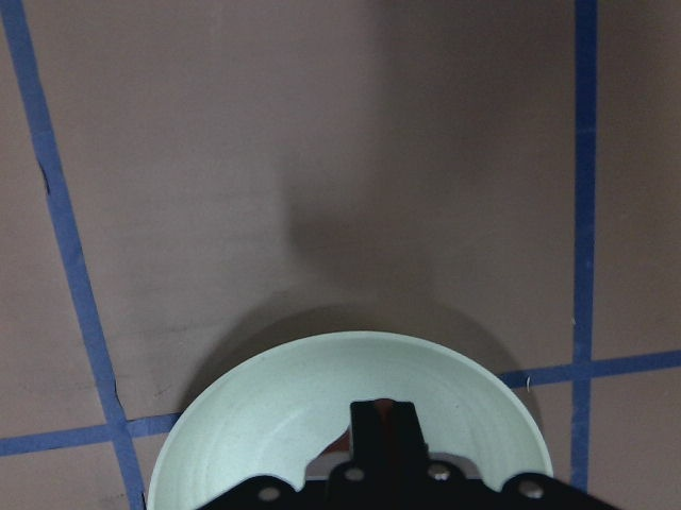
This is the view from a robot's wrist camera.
Input: Pixel (265, 92) from pixel (296, 109), distance in inches?
Output: 0.6 in.
Input: Quick check: how far is pixel (437, 269) from the plate near (277, 425) in inches?
Output: 4.6 in.
Input: How far off is pixel (275, 97) from pixel (477, 124) in inches?
Output: 3.7 in.
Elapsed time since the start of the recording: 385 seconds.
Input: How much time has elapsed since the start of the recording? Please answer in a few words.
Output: 385 seconds.
Input: Where along the depth axis is pixel (296, 109), counting from the camera in inches?
Output: 8.8 in.
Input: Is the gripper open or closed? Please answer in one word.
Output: Closed.
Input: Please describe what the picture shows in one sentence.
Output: The picture shows a black gripper above a pale green plate, with a partly hidden reddish item behind the gripper, on a brownish-grey surface marked with strips of blue tape.
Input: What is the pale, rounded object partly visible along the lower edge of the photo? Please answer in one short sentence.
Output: It is a pale green plate.
